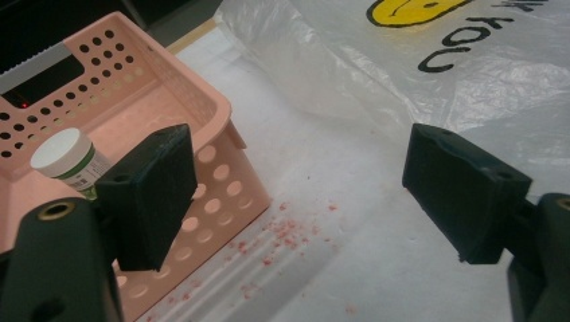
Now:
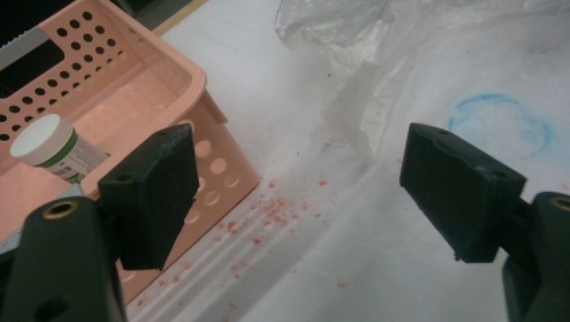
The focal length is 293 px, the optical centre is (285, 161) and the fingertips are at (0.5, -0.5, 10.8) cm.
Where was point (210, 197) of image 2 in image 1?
[223, 218]
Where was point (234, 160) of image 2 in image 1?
[249, 183]
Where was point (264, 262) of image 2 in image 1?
[273, 284]
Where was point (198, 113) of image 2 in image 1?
[221, 140]
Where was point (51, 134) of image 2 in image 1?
[72, 147]
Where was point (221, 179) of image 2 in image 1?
[235, 200]
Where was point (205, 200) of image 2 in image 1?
[218, 220]
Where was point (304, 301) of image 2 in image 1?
out of view
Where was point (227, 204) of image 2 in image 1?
[239, 225]
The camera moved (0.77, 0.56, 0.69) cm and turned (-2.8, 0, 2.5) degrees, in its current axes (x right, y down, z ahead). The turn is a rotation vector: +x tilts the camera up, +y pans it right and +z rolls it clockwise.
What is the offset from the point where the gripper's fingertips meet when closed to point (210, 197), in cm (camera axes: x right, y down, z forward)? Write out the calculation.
Same point in image 1: (223, 218)
Lens distortion: small
With the camera's turn undone = (223, 218) rotated by (2.8, 0, -2.5) degrees = (226, 206)
Parallax in x = 226 − 210 = 16 px
Pixels from centre = 226 − 285 = -59 px
Depth = (focal length × move right − pixels from centre × move ahead) ÷ parallax = (293 × 0.77 − (-59) × 0.69) ÷ 16 = (225.61 − (-40.71)) ÷ 16 = 266.32 ÷ 16 = 16.6 cm
Right of the camera = (x − centre x) × depth ÷ focal length = (210 − 285) × 16.6 ÷ 293 = -4.2 cm
Down from the camera = (y − centre y) × depth ÷ focal length = (197 − 161) × 16.6 ÷ 293 = 2.0 cm
From the fingertips = (right, down, depth) − fingertips = (-4.2, 2.0, 16.6) − (0.5, -0.5, 10.8) = (-4.7, 2.5, 5.8) cm
Between the fingers? no
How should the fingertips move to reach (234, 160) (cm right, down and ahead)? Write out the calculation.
Same point in image 1: (249, 183)
Lens distortion: small
With the camera's turn undone = (249, 183) rotated by (2.8, 0, -2.5) degrees = (250, 170)
Parallax in x = 250 − 234 = 16 px
Pixels from centre = 250 − 285 = -35 px
Depth = (focal length × move right − pixels from centre × move ahead) ÷ parallax = (293 × 0.77 − (-35) × 0.69) ÷ 16 = (225.61 − (-24.15)) ÷ 16 = 249.76 ÷ 16 = 15.6 cm
Right of the camera = (x − centre x) × depth ÷ focal length = (234 − 285) × 15.6 ÷ 293 = -2.7 cm
Down from the camera = (y − centre y) × depth ÷ focal length = (160 − 161) × 15.6 ÷ 293 = -0.1 cm
From the fingertips = (right, down, depth) − fingertips = (-2.7, -0.1, 15.6) − (0.5, -0.5, 10.8) = (-3.2, 0.4, 4.8) cm
Between the fingers? no
